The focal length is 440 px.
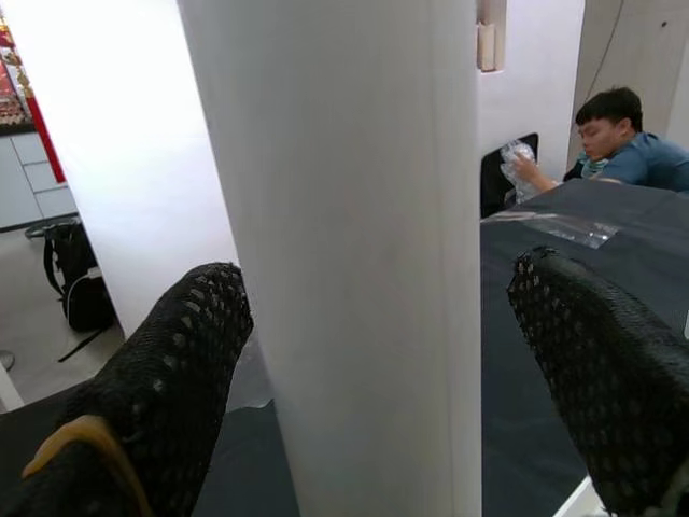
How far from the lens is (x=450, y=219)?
0.202ft

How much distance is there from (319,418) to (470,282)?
0.101ft

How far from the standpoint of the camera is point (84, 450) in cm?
5.0

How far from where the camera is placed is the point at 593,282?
0.07m

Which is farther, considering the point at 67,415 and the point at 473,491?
the point at 473,491

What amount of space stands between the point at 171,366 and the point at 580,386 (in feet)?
0.21

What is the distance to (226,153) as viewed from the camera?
0.214 ft

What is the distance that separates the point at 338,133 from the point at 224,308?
43 mm

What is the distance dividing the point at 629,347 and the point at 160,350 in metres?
0.07

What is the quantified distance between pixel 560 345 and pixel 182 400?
0.06m

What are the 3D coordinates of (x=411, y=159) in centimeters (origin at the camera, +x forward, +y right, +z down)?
(6.0, 0.9, -1.3)

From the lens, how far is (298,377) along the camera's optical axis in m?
0.06

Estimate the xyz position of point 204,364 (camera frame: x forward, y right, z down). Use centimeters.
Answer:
(7.0, -2.3, 1.8)

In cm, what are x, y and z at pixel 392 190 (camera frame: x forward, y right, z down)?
(6.0, 0.6, -0.9)

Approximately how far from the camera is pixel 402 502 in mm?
71

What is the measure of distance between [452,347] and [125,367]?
45mm

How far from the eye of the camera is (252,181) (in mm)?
63

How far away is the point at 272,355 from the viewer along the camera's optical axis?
64mm

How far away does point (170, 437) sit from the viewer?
2.25 inches
